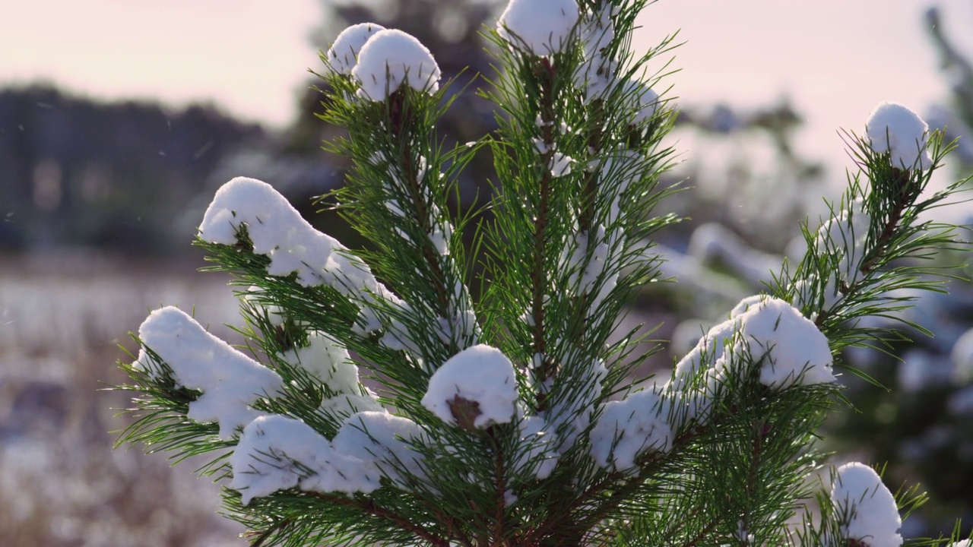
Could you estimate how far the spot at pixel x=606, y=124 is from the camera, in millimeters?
653 millimeters or so.
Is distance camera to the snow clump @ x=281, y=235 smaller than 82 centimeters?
yes
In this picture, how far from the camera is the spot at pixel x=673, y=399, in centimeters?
Roughly 61.8 centimeters from the viewpoint.
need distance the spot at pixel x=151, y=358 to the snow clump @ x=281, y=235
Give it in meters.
0.123 meters
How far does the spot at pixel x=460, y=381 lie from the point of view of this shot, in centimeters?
I'd estimate 51.0 centimeters.
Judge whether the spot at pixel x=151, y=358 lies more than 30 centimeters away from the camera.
yes
